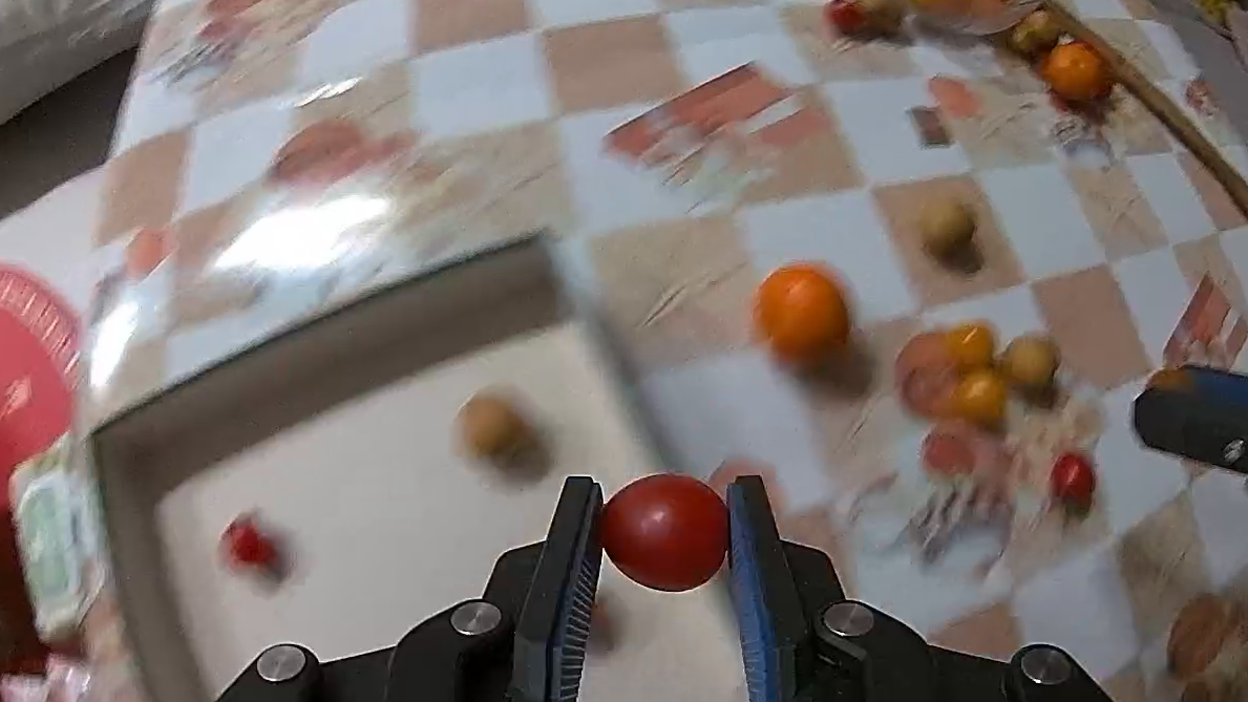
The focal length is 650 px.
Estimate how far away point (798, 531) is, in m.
0.229
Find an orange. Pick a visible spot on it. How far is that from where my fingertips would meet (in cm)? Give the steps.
Where the fingertips would meet: pixel (663, 496), depth ≈ 13.1 cm
Orange: pixel (801, 310), depth ≈ 22.4 cm
Forward = object depth - fingertip depth = 22.4 - 13.1 = 9.3 cm
Right of the fingertips ≈ 4.8 cm
Down from the fingertips ≈ -4.1 cm
Total distance = √(forward² + right² + down²) = √(9.3² + 4.8² + (-4.1)²) = 11.2 cm
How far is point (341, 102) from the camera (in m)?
0.282
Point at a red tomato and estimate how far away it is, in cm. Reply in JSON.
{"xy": [660, 523], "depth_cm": 11.1}
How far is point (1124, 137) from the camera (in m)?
0.327
